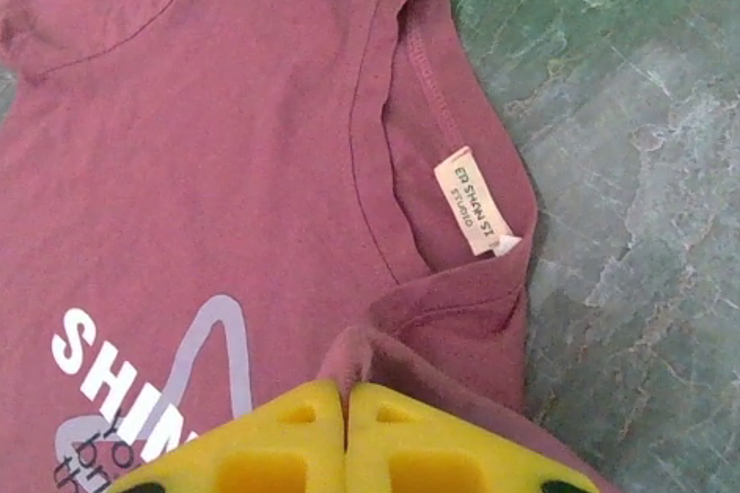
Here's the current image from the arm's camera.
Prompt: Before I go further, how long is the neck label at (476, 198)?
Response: About 4.5 cm.

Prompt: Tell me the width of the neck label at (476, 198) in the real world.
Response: About 1.7 cm.

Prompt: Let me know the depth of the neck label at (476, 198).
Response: About 24.4 cm.

